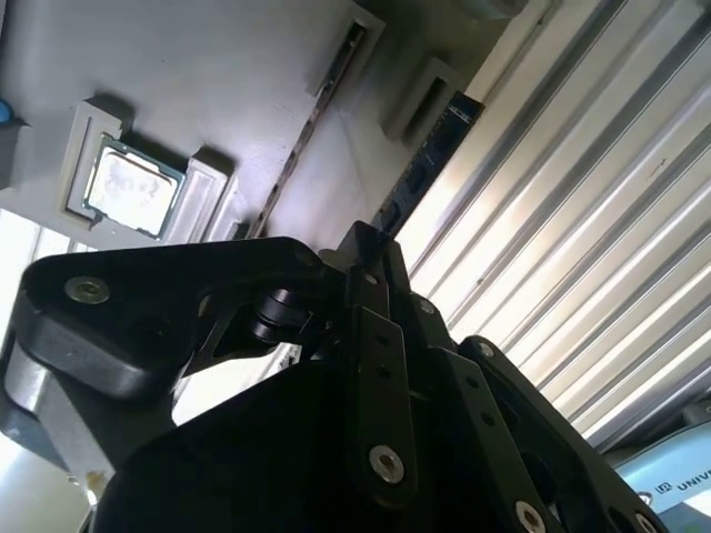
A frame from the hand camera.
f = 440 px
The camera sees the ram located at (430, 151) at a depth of 0.137m.
